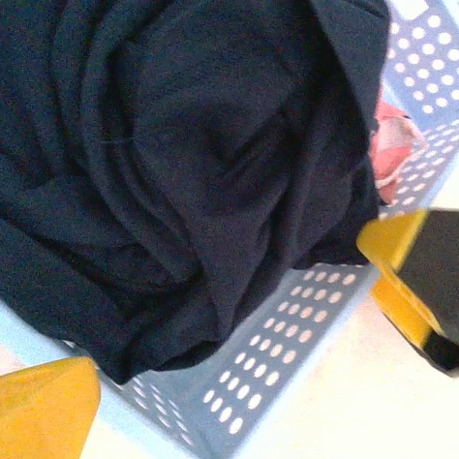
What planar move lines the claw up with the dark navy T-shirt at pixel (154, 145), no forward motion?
4.9 centimeters left, 4.0 centimeters up
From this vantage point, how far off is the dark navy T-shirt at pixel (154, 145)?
14.0 centimeters
